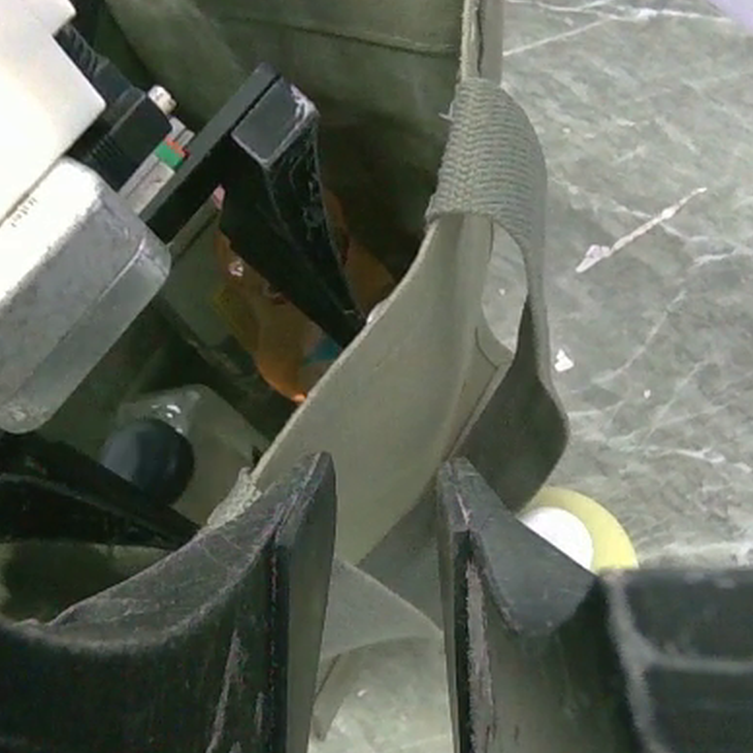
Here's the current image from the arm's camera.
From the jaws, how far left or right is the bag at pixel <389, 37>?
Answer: left 0.5 cm
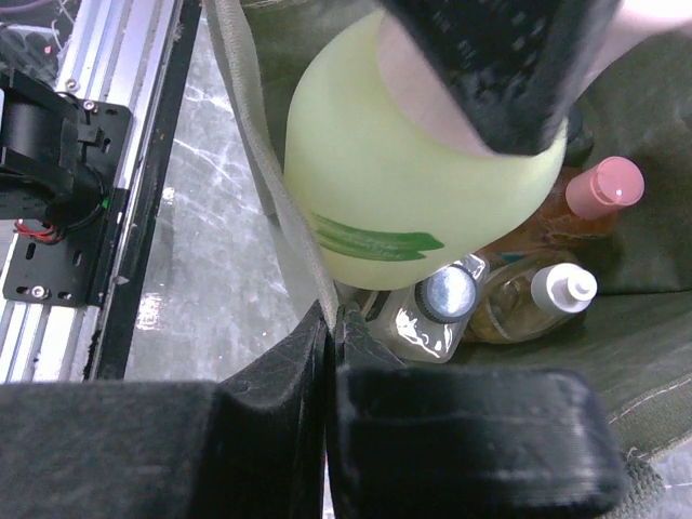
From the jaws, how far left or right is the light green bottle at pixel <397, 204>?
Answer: right 1.5 cm
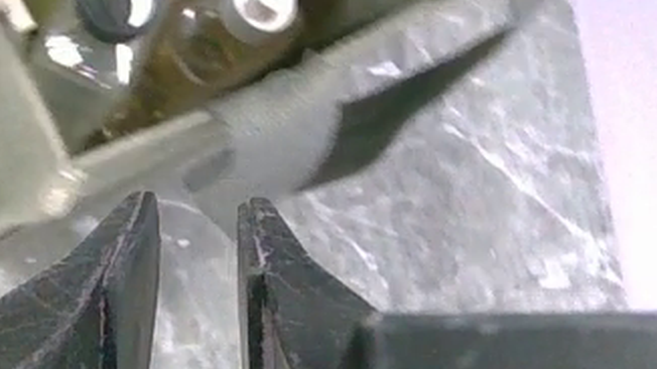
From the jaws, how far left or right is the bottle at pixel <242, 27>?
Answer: right 0.9 cm
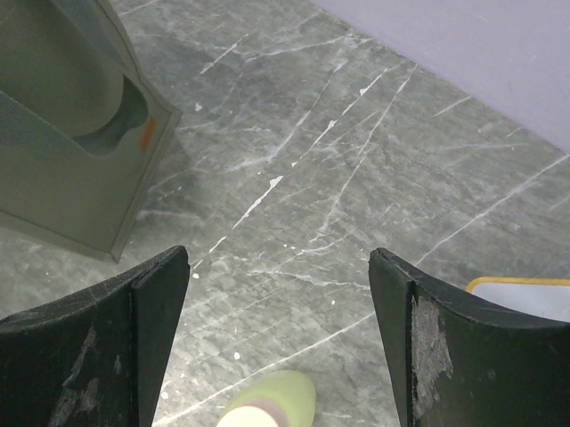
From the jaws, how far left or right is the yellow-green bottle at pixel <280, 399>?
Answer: left 0.6 cm
